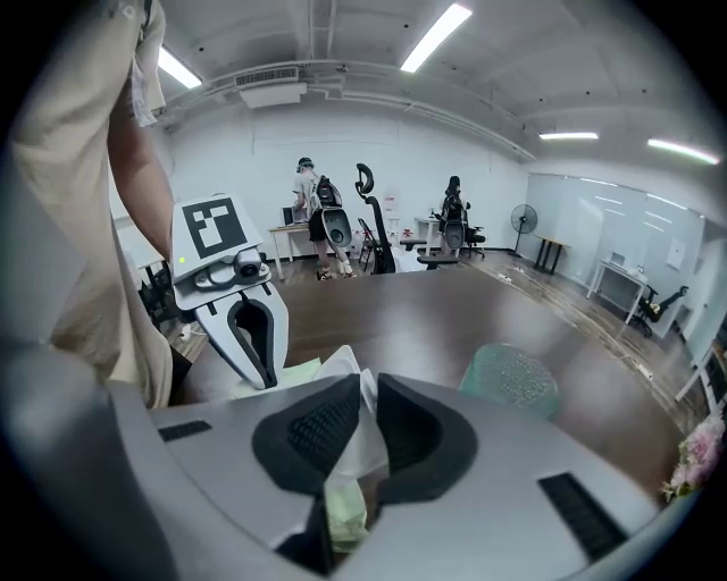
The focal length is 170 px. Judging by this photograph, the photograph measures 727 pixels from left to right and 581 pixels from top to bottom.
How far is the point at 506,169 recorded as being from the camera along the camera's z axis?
3081mm

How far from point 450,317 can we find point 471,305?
0.282 feet

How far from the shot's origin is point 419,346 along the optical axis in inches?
10.57

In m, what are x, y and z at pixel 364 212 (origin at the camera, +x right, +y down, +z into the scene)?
(-0.078, -1.521, 3.131)

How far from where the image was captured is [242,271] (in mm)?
154

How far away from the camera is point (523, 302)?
1.225 feet

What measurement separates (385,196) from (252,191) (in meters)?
2.519

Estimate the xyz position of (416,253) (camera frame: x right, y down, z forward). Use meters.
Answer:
(0.422, -0.331, 1.450)

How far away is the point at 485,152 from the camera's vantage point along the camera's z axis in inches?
112.99

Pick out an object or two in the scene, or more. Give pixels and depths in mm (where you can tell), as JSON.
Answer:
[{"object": "cup", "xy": [512, 381], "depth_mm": 106}, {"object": "lid", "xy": [344, 367]}, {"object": "pack", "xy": [299, 369]}]

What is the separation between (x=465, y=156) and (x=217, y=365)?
4.740 m

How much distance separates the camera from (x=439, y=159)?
2.872 metres

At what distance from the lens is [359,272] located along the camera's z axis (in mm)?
2695

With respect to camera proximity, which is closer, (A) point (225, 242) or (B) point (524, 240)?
(A) point (225, 242)

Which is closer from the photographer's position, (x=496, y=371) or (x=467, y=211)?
(x=496, y=371)

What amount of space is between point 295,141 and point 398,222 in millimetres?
2496

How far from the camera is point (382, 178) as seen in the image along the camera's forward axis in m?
2.910

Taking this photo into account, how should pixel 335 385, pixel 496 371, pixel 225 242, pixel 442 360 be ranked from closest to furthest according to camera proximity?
pixel 335 385 < pixel 496 371 < pixel 225 242 < pixel 442 360
